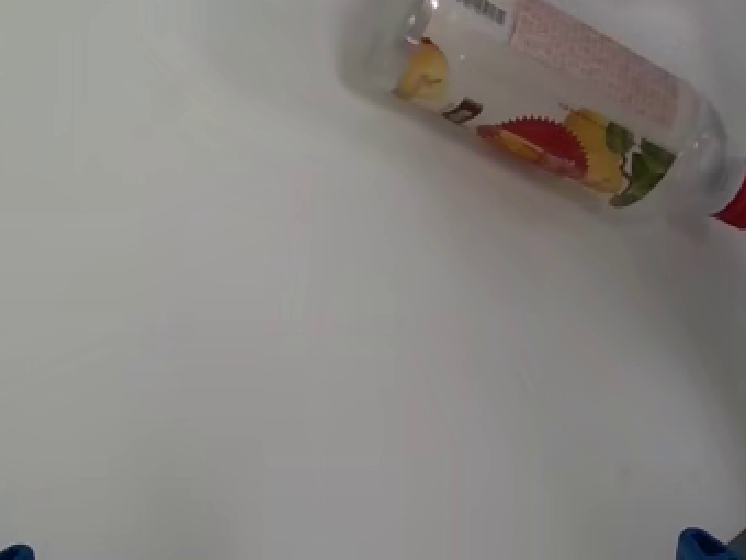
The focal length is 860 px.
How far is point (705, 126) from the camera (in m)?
0.40
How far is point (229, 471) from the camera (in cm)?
32.2
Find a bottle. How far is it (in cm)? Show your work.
Pixel: (512, 73)
Opposite edges: (544, 172), (618, 42)
Apparent span = √((618 - 544)² + (172 - 42)²) = 150 px
Physical span ≈ 6.6 cm
Distance = focal length × physical span / apparent span = 860 × 6.6 / 150 = 37.8 cm
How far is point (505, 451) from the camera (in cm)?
36.9
